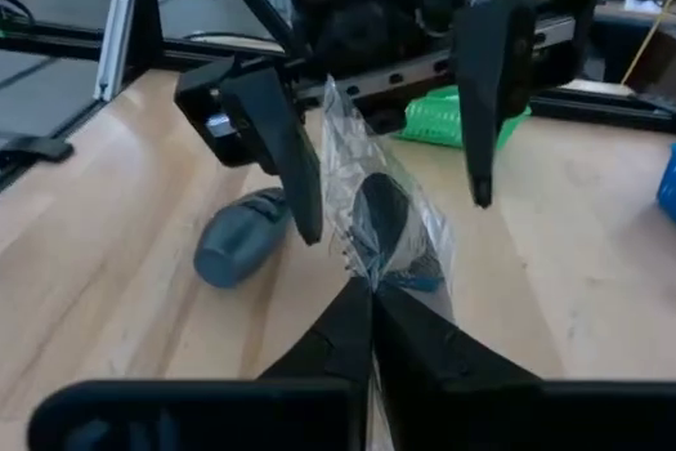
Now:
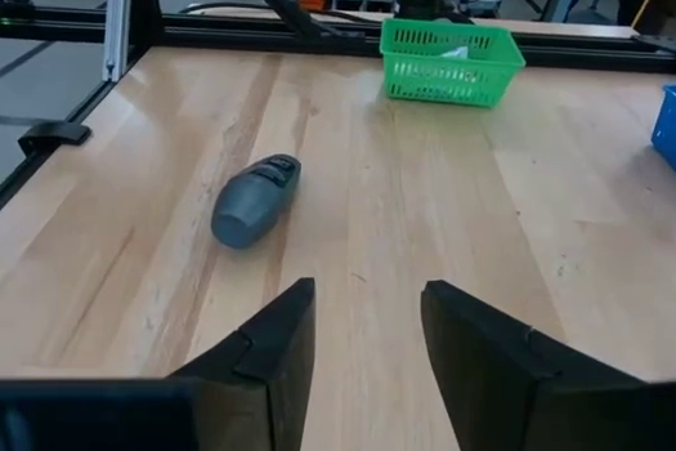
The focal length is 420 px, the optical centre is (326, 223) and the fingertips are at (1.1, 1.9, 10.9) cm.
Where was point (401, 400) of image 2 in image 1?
out of view
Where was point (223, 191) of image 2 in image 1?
[210, 224]
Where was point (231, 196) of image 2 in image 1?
[218, 229]
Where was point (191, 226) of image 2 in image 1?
[171, 260]
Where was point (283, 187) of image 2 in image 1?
[276, 223]
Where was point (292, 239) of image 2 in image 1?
[281, 281]
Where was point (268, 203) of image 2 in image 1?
[257, 239]
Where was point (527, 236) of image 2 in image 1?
[534, 291]
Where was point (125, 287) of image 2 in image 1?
[90, 324]
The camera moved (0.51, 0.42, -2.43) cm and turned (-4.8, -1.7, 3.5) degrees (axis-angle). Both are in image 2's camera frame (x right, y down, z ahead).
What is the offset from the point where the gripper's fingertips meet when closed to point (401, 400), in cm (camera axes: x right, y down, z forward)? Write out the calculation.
Match in image 1: out of view, so can't triangulate
Depth by eye ≈ 22.9 cm
Right of the camera = (x − centre x) × depth ÷ focal length = (401 − 326) × 22.9 ÷ 420 = 4.1 cm
Down from the camera = (y − centre y) × depth ÷ focal length = (400 − 223) × 22.9 ÷ 420 = 9.7 cm
Offset = (right, down, depth) − fingertips = (4.1, 9.7, 22.9) − (1.1, 1.9, 10.9) = (3.0, 7.8, 12.0) cm
Would closing now pinch that exact spot? no
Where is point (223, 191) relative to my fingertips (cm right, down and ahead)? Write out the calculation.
Match in image 1: (210, 224)
Lens distortion: small
Without the rotation = (210, 224) rotated by (4.8, 1.7, -3.5) degrees = (222, 196)
Disparity in y = 196 − 191 = 5 px, too small to triangulate
Depth by eye ≈ 28.8 cm
Right of the camera = (x − centre x) × depth ÷ focal length = (223 − 326) × 28.8 ÷ 420 = -7.1 cm
Down from the camera = (y − centre y) × depth ÷ focal length = (191 − 223) × 28.8 ÷ 420 = -2.2 cm
Offset = (right, down, depth) − fingertips = (-7.1, -2.2, 28.8) − (1.1, 1.9, 10.9) = (-8.2, -4.1, 17.9) cm
Would closing now pinch that exact spot? no
